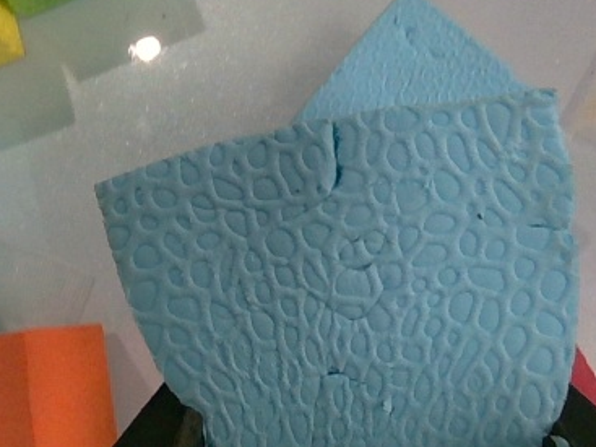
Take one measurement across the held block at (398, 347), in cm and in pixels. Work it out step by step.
True size ≈ 5.1 cm
Edges: (165, 380), (577, 322)
Size in the image = sqrt((577 - 165)^2 + (380 - 322)^2) = 416 px
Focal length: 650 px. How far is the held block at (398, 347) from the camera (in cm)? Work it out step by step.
Depth = focal length * true size / size in the image = 650 * 5.1 / 416 = 8.0 cm
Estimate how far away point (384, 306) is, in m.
0.079
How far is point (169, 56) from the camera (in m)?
0.275
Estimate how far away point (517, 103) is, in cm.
7.8
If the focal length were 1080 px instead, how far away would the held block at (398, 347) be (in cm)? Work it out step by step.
Depth = focal length * true size / size in the image = 1080 * 5.1 / 416 = 13.2 cm
